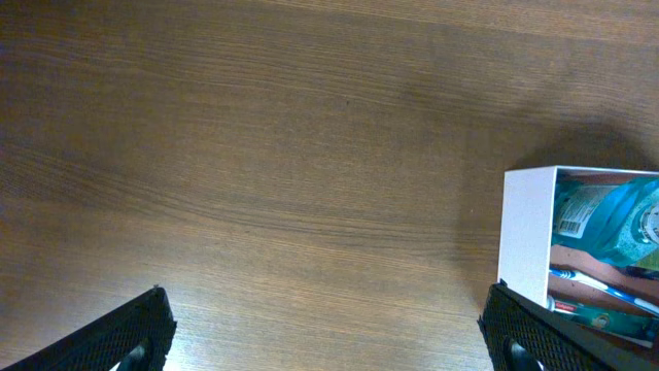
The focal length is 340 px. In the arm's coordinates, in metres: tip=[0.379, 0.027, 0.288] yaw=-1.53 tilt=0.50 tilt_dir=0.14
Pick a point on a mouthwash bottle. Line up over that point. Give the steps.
Mouthwash bottle: pixel (604, 214)
Going straight down, the gripper lands at: (343, 226)
Error right in the image ≈ 0.217 m
Error up in the image ≈ 0.021 m
Image right, in the arm's axes = (cos(yaw), sin(yaw)) = (cos(-1.53), sin(-1.53)) = (0.041, -0.999)
Image up, in the arm's axes = (-sin(yaw), cos(yaw)) = (0.999, 0.041)
Move = error right * image right + error up * image up = 0.217 * (0.041, -0.999) + 0.021 * (0.999, 0.041) = (0.030, -0.216) m
Goal = tip + move = (0.379, 0.027) + (0.030, -0.216) = (0.409, -0.189) m
Length of the move = sqrt(0.030^2 + (-0.216)^2) = 0.218 m
Lined up to begin with (within 0.02 m)? 0.218 >= 0.02, so no
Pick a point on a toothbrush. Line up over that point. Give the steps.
Toothbrush: pixel (575, 276)
Going straight down, the gripper lands at: (343, 226)
Error right in the image ≈ 0.260 m
Error up in the image ≈ -0.052 m
Image right, in the arm's axes = (cos(yaw), sin(yaw)) = (cos(-1.53), sin(-1.53)) = (0.041, -0.999)
Image up, in the arm's axes = (-sin(yaw), cos(yaw)) = (0.999, 0.041)
Move = error right * image right + error up * image up = 0.260 * (0.041, -0.999) + (-0.052) * (0.999, 0.041) = (-0.041, -0.262) m
Goal = tip + move = (0.379, 0.027) + (-0.041, -0.262) = (0.338, -0.235) m
Length of the move = sqrt((-0.041)^2 + (-0.262)^2) = 0.265 m
Lined up to begin with (within 0.02 m)? 0.265 >= 0.02, so no
